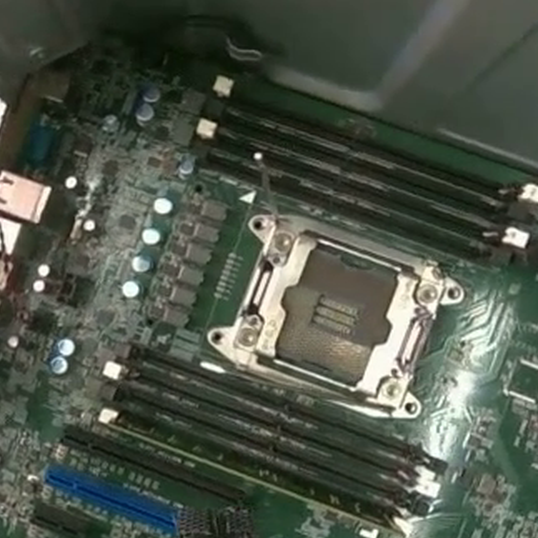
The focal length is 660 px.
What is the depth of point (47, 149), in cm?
31.1
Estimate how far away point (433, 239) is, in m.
0.298
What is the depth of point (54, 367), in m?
0.307
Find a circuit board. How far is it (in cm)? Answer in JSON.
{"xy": [460, 495], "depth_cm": 30.1}
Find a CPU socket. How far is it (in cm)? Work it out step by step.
Location: (337, 312)
Endpoints: (249, 286), (422, 347)
Size in the image = √((422 - 249)² + (347 - 286)²) = 183 px
Real size ≈ 8.3 cm
Distance = focal length · real size / size in the image = 660 · 8.3 / 183 = 29.9 cm
